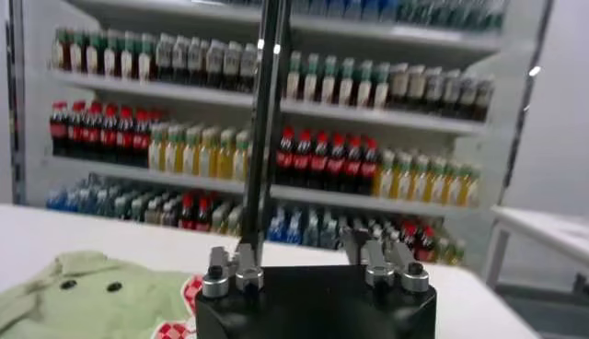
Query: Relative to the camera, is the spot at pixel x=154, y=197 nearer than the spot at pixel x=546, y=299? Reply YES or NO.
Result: YES
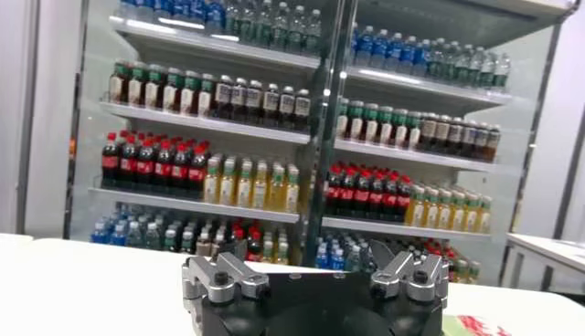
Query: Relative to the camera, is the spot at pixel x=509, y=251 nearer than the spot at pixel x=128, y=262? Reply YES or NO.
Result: NO
